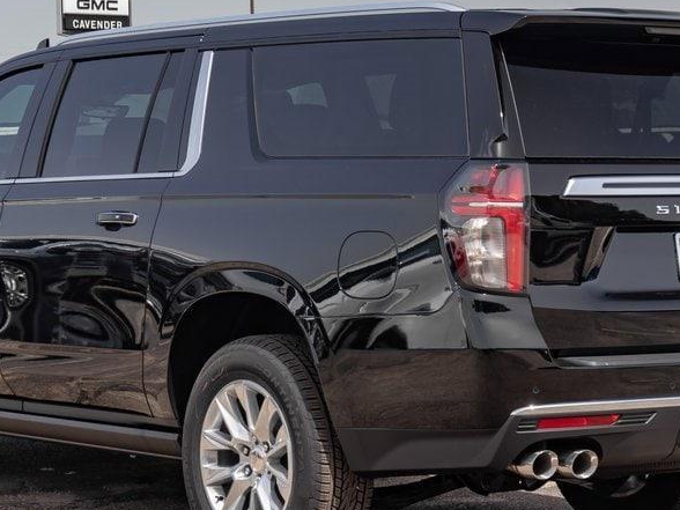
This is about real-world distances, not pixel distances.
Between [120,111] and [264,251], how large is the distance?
1.21m

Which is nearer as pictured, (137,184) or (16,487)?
(137,184)

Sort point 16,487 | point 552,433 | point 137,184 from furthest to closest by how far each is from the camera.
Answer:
1. point 16,487
2. point 137,184
3. point 552,433

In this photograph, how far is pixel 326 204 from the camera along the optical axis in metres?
5.75

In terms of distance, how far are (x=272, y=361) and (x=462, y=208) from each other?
0.92 m

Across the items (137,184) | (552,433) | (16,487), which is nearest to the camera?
(552,433)

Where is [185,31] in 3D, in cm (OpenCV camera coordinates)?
(-58, -84, 668)

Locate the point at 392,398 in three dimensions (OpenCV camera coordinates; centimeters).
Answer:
(16, 44, 547)

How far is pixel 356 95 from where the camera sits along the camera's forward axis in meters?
5.95

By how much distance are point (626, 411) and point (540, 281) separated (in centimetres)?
47

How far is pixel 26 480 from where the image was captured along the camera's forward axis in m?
8.18

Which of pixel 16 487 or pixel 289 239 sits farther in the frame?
pixel 16 487

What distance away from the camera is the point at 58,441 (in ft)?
22.8

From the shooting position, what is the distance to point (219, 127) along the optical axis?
6323 mm

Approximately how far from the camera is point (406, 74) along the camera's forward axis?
5.78 meters

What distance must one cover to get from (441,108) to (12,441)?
4.82m

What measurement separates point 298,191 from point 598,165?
1008 mm

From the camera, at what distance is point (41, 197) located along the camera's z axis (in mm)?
6905

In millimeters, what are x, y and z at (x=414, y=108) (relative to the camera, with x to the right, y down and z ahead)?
(239, -470, 5685)

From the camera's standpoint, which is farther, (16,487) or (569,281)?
(16,487)

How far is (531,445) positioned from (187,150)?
5.96 ft

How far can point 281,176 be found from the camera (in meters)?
5.96

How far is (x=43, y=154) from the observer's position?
705 centimetres
